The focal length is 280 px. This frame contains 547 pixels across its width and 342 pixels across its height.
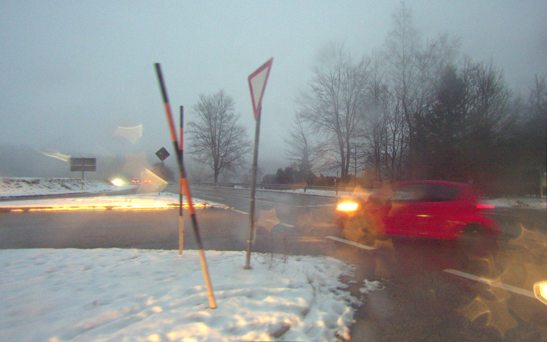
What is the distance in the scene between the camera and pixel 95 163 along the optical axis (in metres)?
28.7

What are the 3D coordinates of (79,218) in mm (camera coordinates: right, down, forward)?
(-5606, 1243, 8020)

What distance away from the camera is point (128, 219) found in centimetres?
816

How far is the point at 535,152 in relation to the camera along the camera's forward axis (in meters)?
26.4

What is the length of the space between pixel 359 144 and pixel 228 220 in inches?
647

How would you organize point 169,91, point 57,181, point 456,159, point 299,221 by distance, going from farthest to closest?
1. point 57,181
2. point 456,159
3. point 299,221
4. point 169,91

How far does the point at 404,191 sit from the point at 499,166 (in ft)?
72.4

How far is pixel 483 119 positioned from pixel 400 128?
611 cm

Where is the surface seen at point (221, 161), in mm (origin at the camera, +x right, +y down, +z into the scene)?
(-9389, -1987, 48333)

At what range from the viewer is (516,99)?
2469cm

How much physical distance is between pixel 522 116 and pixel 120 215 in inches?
1222

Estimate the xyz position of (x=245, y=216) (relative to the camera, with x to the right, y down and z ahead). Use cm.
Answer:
(-106, 144, 975)

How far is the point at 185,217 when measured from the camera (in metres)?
8.99

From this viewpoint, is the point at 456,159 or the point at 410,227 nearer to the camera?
the point at 410,227

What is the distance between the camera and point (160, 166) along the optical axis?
16.5 meters

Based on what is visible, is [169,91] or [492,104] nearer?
[169,91]

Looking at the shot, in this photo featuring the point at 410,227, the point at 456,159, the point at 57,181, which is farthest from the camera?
the point at 57,181

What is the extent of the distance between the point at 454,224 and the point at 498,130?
20324 mm

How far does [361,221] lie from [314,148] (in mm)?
28148

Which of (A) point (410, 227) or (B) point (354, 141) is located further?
(B) point (354, 141)

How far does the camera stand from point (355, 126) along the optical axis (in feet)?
84.6

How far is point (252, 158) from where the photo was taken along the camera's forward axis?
3.80 metres

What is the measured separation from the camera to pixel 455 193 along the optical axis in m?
6.28
